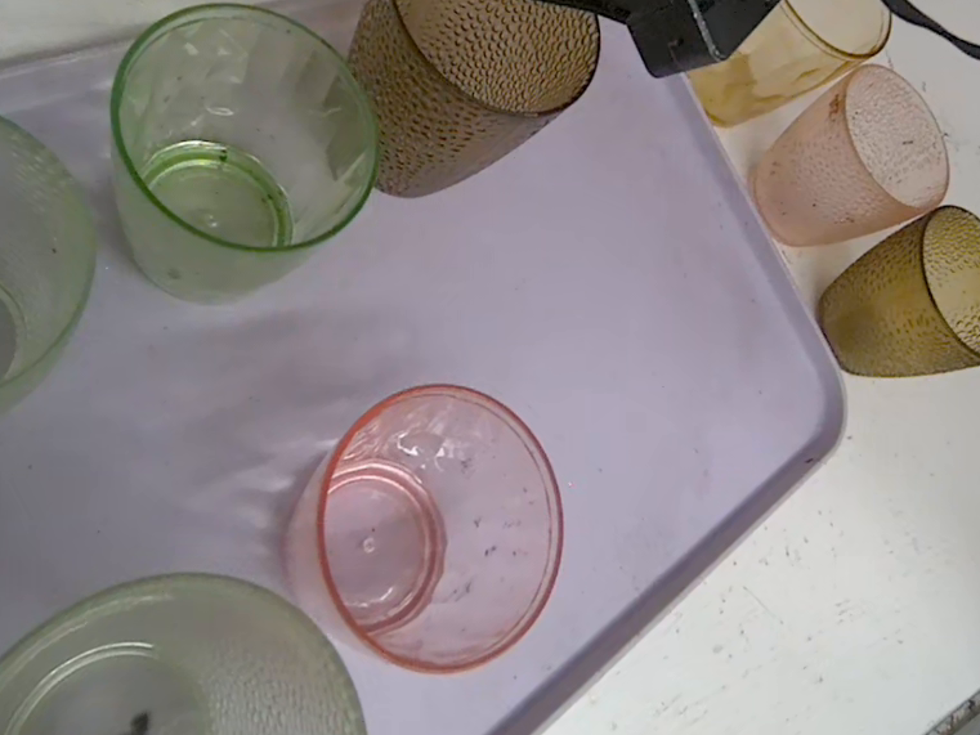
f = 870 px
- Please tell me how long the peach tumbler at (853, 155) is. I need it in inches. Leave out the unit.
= 3.7
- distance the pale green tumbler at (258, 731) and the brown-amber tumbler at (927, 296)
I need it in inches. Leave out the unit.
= 12.6
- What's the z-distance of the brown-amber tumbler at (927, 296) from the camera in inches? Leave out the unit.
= 15.5
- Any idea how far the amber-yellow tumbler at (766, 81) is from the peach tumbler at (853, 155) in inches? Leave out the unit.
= 2.2
